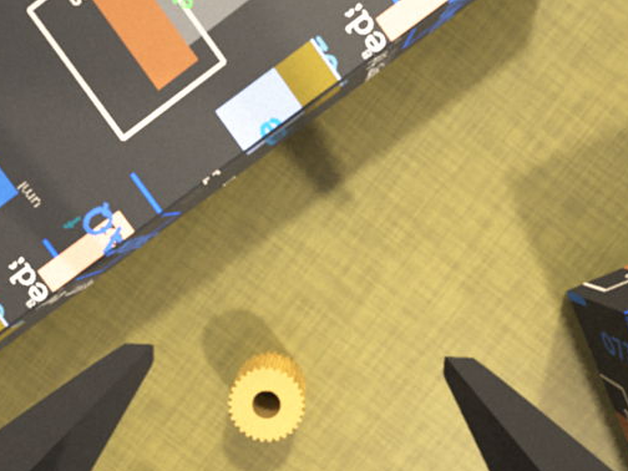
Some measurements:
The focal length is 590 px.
The gear @ (262,408) and the spot at pixel (54,10) are 13 cm apart.
The camera sees the gear @ (262,408) at a depth of 19 cm.
From where the picture was taken, the book @ (105,84) is about 16 cm away.
For the spot at pixel (87,207) versus the spot at pixel (344,224), closer to the camera is the spot at pixel (87,207).
From the viewpoint of this photo, the spot at pixel (236,90) is 16 cm away.
In camera coordinates, the spot at pixel (304,51) has a depth of 16 cm.
Straight-line distance, the book @ (105,84) to the spot at pixel (344,224): 9 cm.
